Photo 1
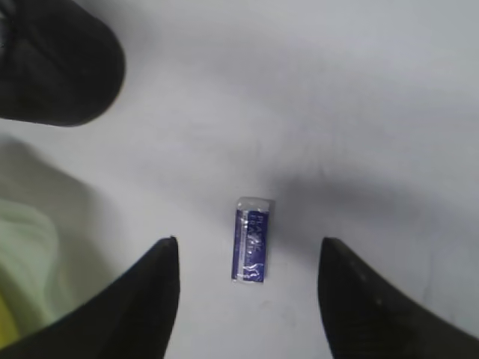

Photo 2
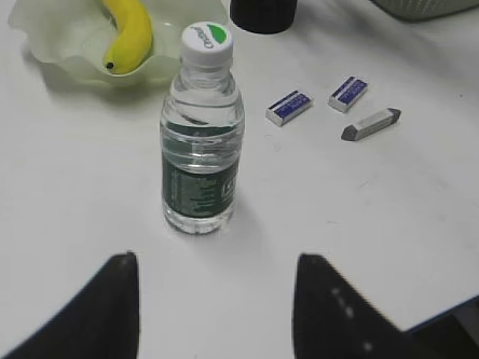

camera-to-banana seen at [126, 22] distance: 54 cm
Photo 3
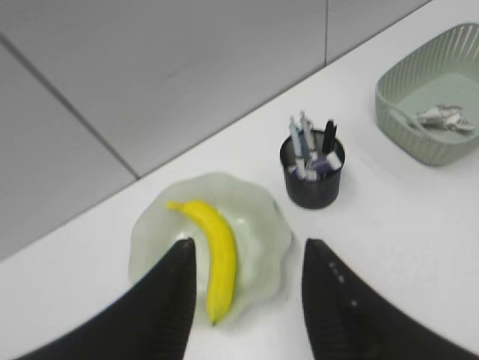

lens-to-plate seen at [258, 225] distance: 53 cm
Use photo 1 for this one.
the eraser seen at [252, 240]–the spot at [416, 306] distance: 16 cm
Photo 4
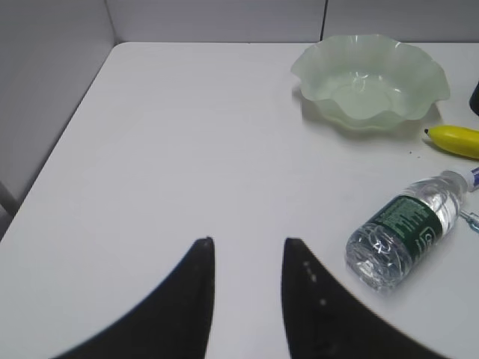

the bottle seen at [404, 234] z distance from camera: 34 cm
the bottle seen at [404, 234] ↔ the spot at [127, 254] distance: 28 cm
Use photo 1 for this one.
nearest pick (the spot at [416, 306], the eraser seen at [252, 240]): the spot at [416, 306]
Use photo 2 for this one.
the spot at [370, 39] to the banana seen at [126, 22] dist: 28 cm
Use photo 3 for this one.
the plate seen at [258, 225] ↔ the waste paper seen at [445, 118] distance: 32 cm
